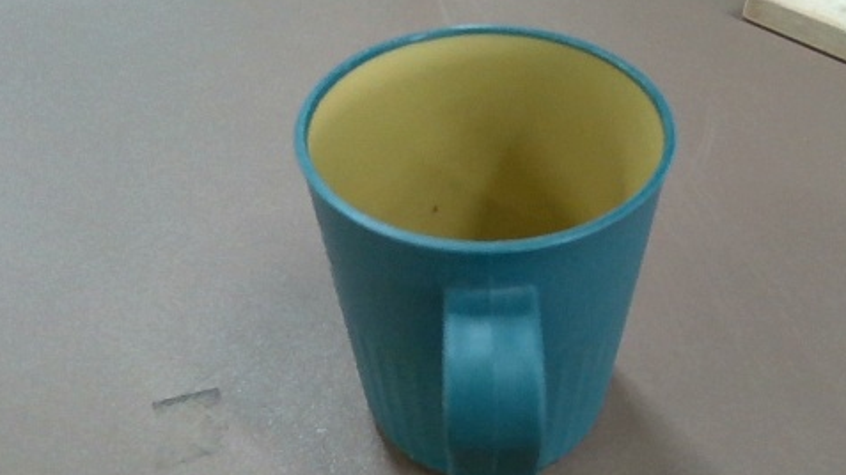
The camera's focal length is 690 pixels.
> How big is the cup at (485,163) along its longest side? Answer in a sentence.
Lengthwise, the cup at (485,163) comes in at around 11.4 centimeters.
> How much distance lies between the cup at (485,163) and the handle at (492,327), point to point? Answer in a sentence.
The distance from the cup at (485,163) to the handle at (492,327) is 9.2 centimeters.
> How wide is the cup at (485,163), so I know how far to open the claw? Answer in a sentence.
The cup at (485,163) is roughly 7.2 centimeters across.
